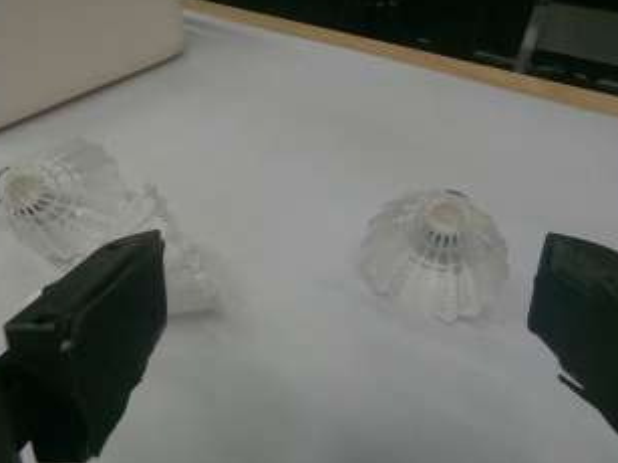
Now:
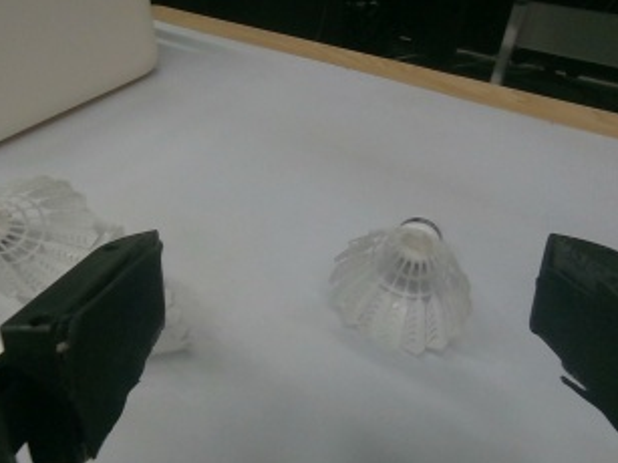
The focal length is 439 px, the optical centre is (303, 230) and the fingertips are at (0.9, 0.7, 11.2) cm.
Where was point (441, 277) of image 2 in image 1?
[473, 246]
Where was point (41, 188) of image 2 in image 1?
[74, 151]
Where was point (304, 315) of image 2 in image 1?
[334, 281]
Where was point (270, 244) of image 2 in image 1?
[299, 213]
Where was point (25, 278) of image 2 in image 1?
[56, 241]
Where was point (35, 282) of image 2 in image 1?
[66, 245]
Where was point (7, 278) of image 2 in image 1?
[39, 240]
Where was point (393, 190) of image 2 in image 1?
[422, 165]
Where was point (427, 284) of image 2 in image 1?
[458, 256]
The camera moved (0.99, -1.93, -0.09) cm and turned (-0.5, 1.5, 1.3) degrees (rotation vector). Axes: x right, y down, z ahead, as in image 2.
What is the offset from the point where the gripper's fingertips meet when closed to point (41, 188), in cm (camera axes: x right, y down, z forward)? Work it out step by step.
Match in image 1: (74, 151)
Lens distortion: small
Corrected for the turn = (74, 151) rotated by (0.5, -1.5, -1.3) degrees = (57, 151)
Parallax in y = 151 - 188 = -37 px
Pixels from centre = 151 - 230 = -79 px
Depth = (focal length * move down - pixels from centre * move ahead) / parallax = (439 * (-1.93) - (-79) * (-0.09)) / (-37) = (-847.27 - 7.11) / (-37) = -854.38 / (-37) = 23.1 cm
Right of the camera = (x - centre x) * depth / focal length = (41 - 303) * 23.1 / 439 = -13.8 cm
Down from the camera = (y - centre y) * depth / focal length = (188 - 230) * 23.1 / 439 = -2.2 cm
Offset = (right, down, depth) - fingertips = (-13.8, -2.2, 23.1) - (0.9, 0.7, 11.2) = (-14.7, -2.9, 11.9) cm
Between the fingers? no
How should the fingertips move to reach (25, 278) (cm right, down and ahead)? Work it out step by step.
Match in image 1: (56, 241)
Lens distortion: small
Corrected for the turn = (56, 241) rotated by (0.5, -1.5, -1.3) degrees = (41, 243)
Parallax in y = 243 - 278 = -35 px
Pixels from centre = 243 - 230 = 13 px
Depth = (focal length * move down - pixels from centre * move ahead) / parallax = (439 * (-1.93) - 13 * (-0.09)) / (-35) = (-847.27 - (-1.17)) / (-35) = -846.1 / (-35) = 24.2 cm
Right of the camera ~ -15.5 cm
Down from the camera ~ 2.7 cm
Offset = (right, down, depth) - fingertips = (-15.5, 2.7, 24.2) - (0.9, 0.7, 11.2) = (-16.4, 2.0, 13.0) cm
Between the fingers? no
